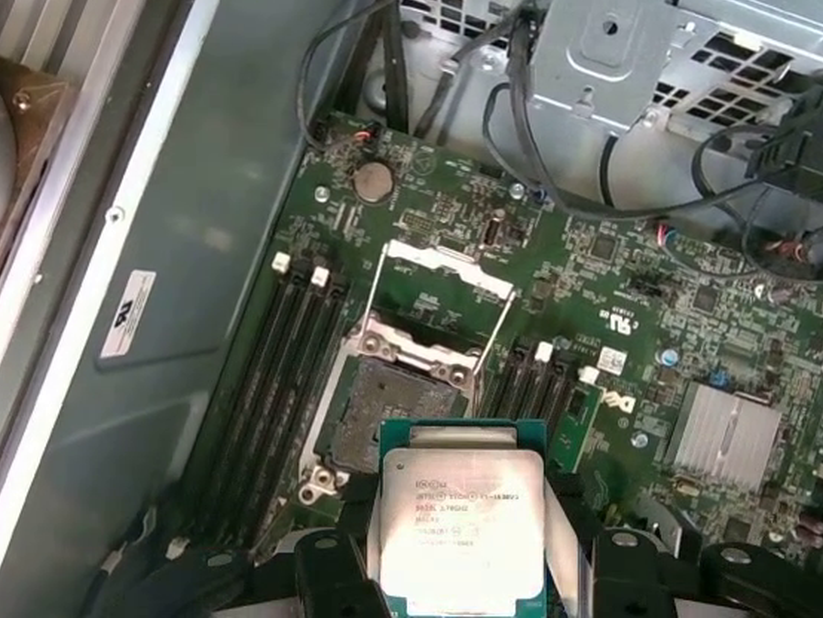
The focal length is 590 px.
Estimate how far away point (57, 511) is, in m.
0.199
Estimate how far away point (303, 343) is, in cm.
29.8
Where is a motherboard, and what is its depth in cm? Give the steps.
Position in the image: (425, 290)
Edges: (246, 316), (820, 516)
Size in the image = √((820 − 246)² + (516 − 316)²) = 608 px
Real size ≈ 30.6 cm
Depth = focal length × real size / size in the image = 590 × 30.6 / 608 = 29.7 cm
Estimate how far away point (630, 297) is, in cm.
30.1
